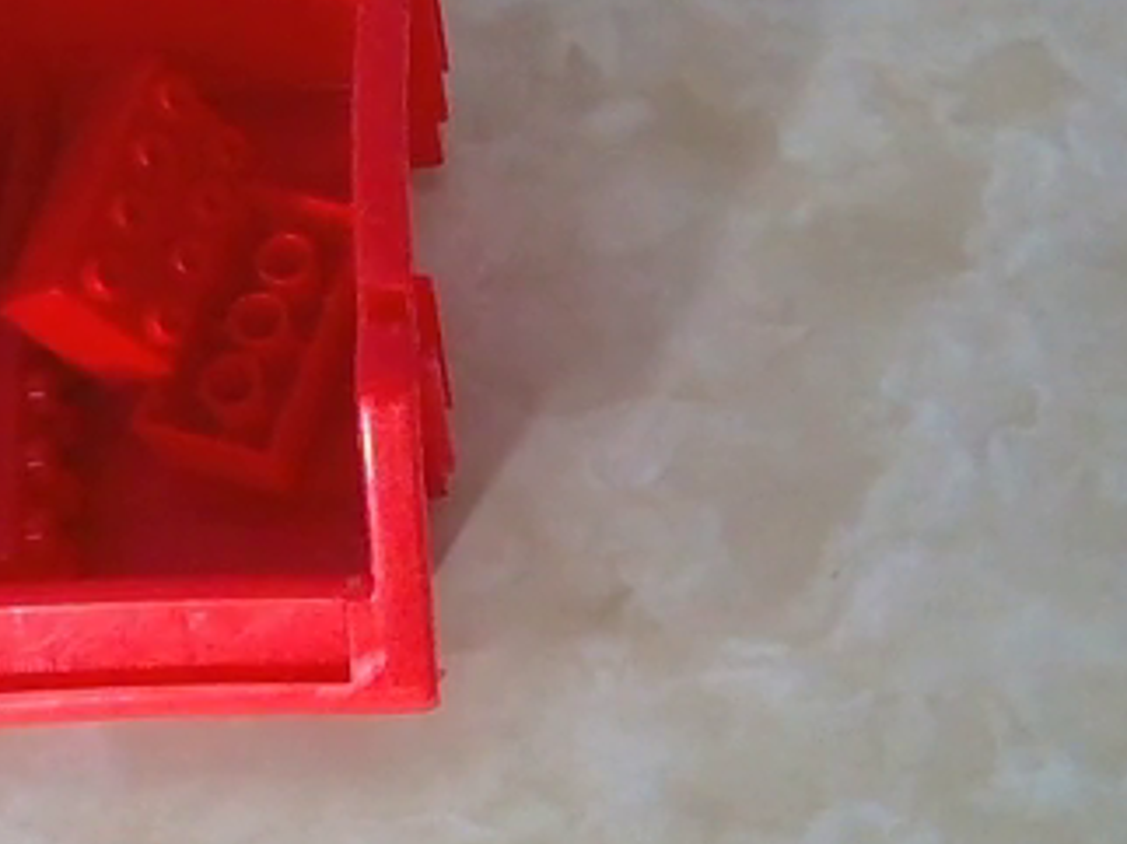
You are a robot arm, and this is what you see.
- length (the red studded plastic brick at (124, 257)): 6.4 cm
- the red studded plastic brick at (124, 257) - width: 3.8 cm
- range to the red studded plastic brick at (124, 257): 27.6 cm
